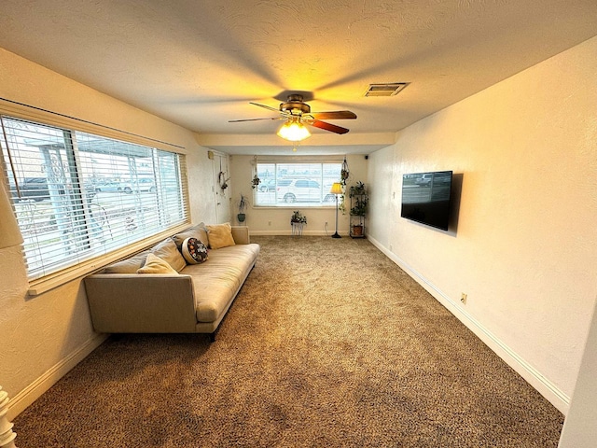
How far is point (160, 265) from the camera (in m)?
2.303
